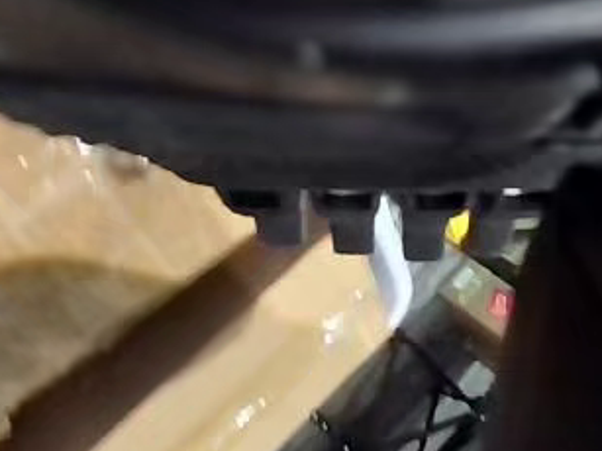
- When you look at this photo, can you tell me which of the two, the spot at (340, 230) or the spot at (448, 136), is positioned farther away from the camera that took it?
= spot at (340, 230)
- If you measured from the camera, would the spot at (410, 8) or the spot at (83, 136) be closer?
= spot at (410, 8)
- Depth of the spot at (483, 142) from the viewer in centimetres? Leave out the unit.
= 6.1
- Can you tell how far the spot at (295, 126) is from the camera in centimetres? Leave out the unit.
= 6.3
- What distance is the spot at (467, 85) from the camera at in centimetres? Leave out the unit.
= 5.3
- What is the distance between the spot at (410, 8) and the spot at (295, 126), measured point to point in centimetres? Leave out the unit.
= 1.8
